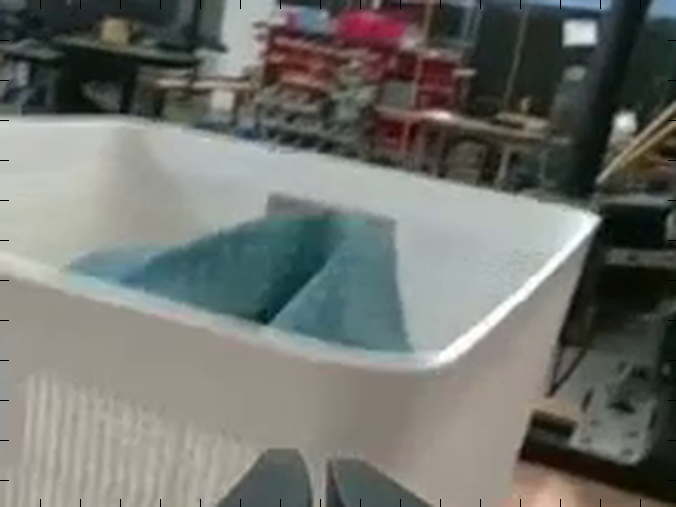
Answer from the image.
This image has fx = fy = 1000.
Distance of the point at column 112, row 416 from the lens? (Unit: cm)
Approx. 22.6 cm

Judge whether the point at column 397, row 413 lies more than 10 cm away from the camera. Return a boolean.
True

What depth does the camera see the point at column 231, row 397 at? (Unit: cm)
Approx. 21.3 cm

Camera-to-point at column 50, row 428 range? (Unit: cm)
Approx. 23.5 cm

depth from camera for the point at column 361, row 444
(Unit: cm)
Approx. 20.8 cm

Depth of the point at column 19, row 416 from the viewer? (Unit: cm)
Approx. 23.7 cm

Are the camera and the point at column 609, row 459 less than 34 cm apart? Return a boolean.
False

